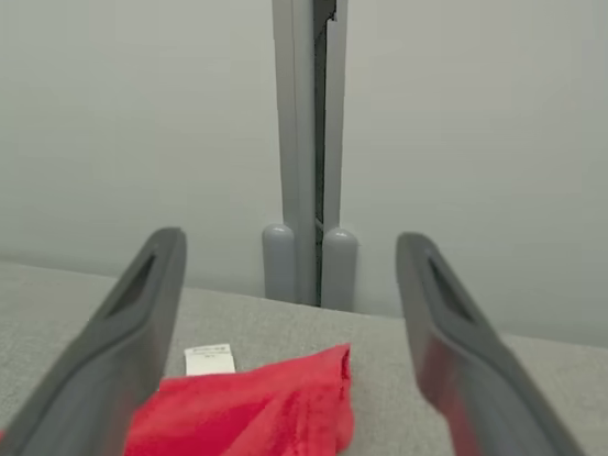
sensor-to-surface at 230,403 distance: 0.261 metres.
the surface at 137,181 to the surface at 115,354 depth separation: 0.521 metres.
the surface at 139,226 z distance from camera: 0.631 metres.
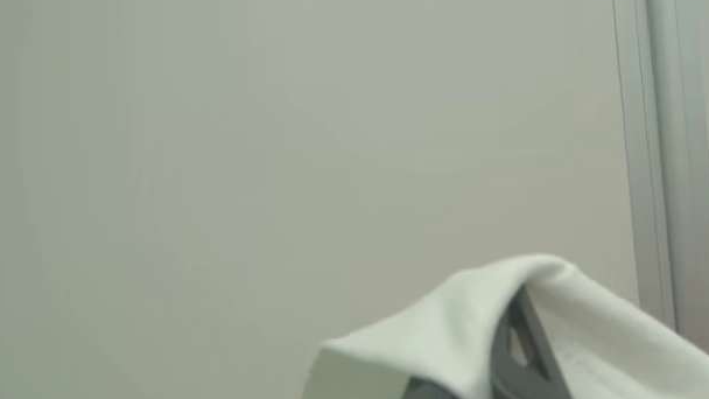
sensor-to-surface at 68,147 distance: 0.422 metres.
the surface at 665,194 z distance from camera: 0.380 metres.
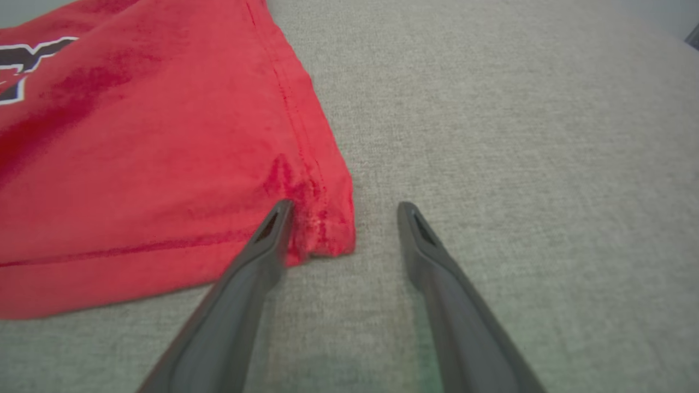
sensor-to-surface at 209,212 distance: 0.102 metres.
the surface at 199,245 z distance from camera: 0.098 metres.
